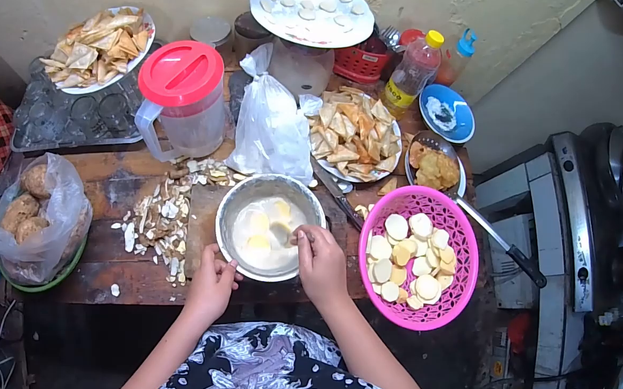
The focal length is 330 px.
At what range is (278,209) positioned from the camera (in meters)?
0.60

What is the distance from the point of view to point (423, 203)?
2.142ft

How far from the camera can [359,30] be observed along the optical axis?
52.2cm

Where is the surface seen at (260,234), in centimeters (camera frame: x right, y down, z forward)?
(-9.1, 7.2, 58.4)

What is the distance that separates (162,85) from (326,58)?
32.9 cm

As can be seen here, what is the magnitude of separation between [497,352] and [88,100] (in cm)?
212.5

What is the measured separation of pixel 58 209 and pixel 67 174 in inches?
3.02

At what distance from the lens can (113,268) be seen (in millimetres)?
541

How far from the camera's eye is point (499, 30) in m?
0.65

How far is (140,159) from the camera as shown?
624 mm

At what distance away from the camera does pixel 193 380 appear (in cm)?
25.9

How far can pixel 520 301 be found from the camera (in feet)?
4.67

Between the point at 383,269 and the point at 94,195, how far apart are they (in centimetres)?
61.1

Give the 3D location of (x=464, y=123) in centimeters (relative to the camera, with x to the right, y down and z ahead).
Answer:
(38.1, -18.5, 73.7)

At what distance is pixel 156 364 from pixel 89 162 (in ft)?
1.61

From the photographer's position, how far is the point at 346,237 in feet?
2.09

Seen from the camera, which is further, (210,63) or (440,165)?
(440,165)

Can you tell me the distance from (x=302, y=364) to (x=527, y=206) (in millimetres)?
1445

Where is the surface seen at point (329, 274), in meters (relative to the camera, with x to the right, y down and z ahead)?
(0.025, 0.108, 0.439)

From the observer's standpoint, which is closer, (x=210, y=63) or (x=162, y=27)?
(x=210, y=63)
